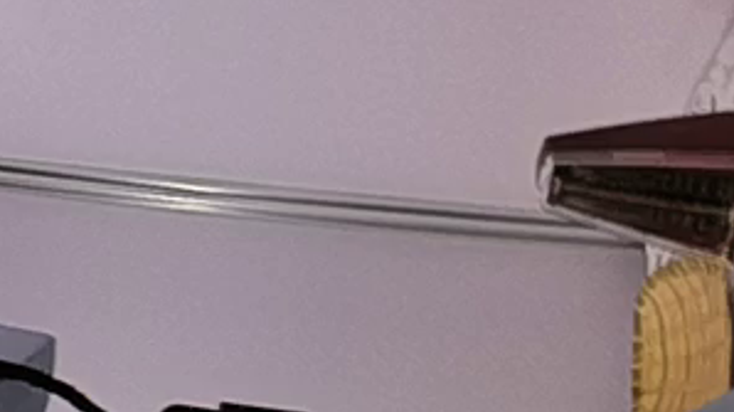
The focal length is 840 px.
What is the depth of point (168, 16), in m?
0.76
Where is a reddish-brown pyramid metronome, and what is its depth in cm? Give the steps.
Position in the image: (700, 193)
Endpoints: (682, 249), (708, 115)
Apparent size = sqrt((708 - 682)^2 + (249 - 115)^2) = 136 px
Actual size ≈ 8.6 cm
Depth = focal length * actual size / apparent size = 840 * 8.6 / 136 = 53.1 cm
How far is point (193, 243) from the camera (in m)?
0.94
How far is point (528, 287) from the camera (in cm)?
93.3
